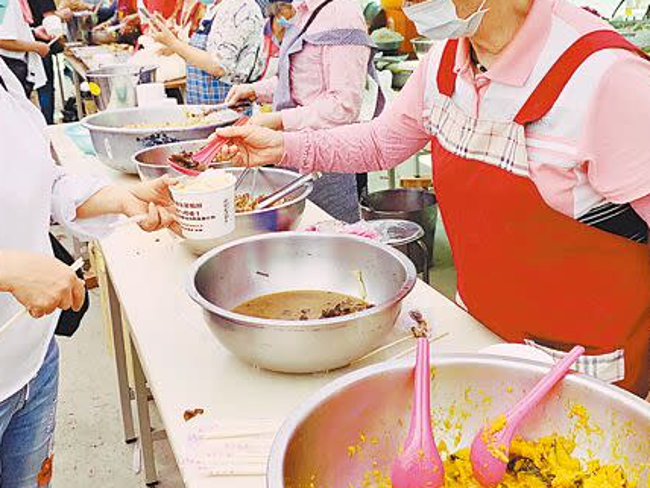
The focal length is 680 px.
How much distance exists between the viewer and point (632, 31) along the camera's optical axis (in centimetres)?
418

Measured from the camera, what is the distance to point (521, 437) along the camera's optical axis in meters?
1.13

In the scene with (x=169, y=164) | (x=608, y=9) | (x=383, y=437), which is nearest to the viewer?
(x=383, y=437)

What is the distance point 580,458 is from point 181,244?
4.43ft

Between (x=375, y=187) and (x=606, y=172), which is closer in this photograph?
(x=606, y=172)

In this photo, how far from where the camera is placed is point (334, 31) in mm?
2699

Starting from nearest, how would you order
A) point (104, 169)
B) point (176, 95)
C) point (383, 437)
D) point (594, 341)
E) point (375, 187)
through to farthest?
point (383, 437) < point (594, 341) < point (104, 169) < point (176, 95) < point (375, 187)

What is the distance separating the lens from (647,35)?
3.82 m

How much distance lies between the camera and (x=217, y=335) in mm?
1372

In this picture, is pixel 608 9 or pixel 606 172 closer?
pixel 606 172

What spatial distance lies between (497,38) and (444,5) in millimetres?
141

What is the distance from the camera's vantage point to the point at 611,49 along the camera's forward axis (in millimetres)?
1304

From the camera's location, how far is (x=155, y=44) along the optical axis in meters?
5.32

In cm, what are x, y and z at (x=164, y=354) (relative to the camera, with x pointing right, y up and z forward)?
(-36, -25, 152)

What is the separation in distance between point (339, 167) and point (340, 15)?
971 millimetres

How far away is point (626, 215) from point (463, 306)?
451 mm

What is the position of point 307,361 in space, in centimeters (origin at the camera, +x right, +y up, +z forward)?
(-4, -23, 134)

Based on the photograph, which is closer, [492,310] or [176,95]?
[492,310]

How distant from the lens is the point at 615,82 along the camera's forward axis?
1.27 m

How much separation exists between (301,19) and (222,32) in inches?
53.0

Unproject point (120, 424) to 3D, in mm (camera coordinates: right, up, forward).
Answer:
(-960, -845, 3158)

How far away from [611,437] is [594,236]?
467 millimetres

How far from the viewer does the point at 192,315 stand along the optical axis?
169 centimetres
